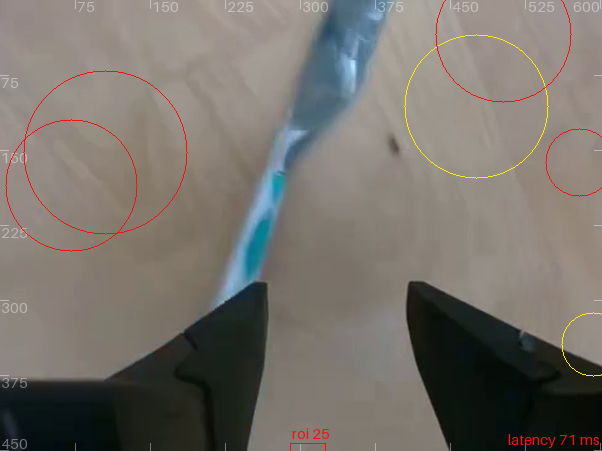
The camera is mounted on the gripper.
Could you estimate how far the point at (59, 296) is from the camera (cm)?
Depth: 11.1 centimeters.
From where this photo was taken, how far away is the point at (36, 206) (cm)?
Somewhere near 10.8 centimeters.
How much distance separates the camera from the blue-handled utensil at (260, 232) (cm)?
11.8 centimeters or so.
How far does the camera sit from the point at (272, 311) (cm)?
The camera is 12.2 centimeters from the point at (272, 311).
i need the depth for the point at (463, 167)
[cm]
It's 12.6 centimeters away.
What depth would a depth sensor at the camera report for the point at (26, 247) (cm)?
About 10.8 centimeters from the camera.
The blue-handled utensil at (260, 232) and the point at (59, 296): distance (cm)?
They're about 5.8 centimeters apart.
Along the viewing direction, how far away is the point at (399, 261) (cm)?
Maybe 12.7 centimeters.
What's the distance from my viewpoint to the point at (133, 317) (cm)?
I'd estimate 11.5 centimeters.
